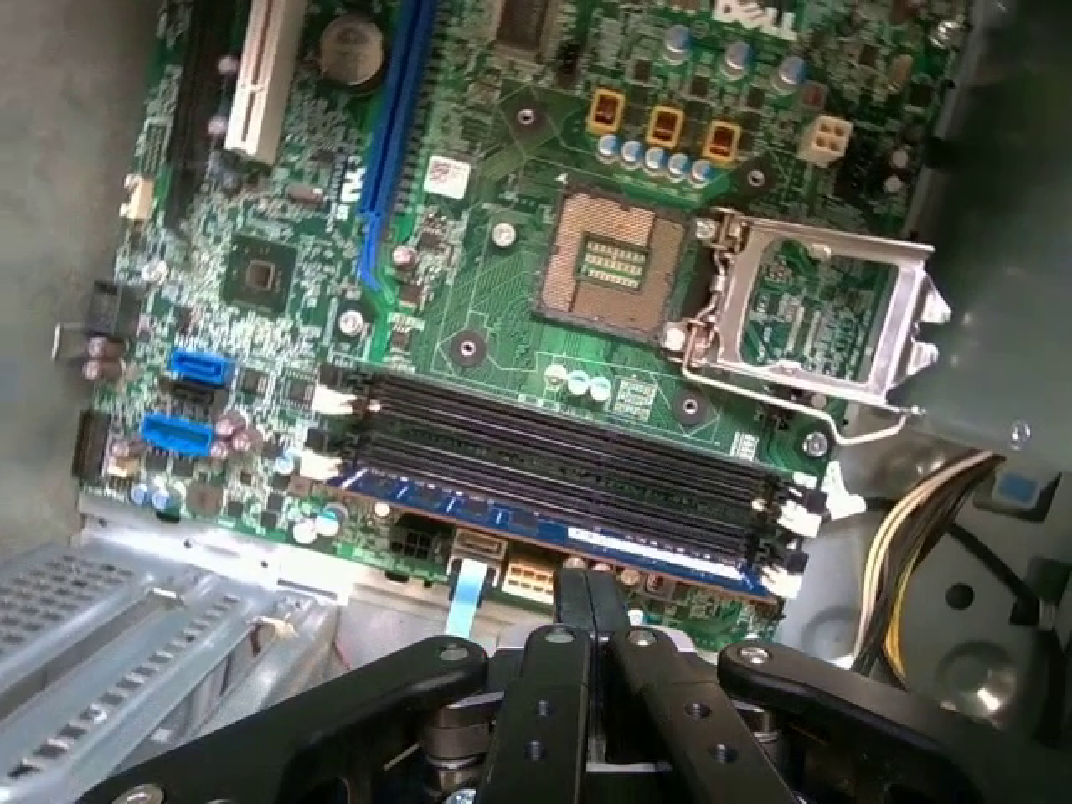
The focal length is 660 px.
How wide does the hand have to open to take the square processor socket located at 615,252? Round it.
4 cm
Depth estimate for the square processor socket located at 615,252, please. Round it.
21 cm
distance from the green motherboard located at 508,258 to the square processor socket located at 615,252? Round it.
3 cm
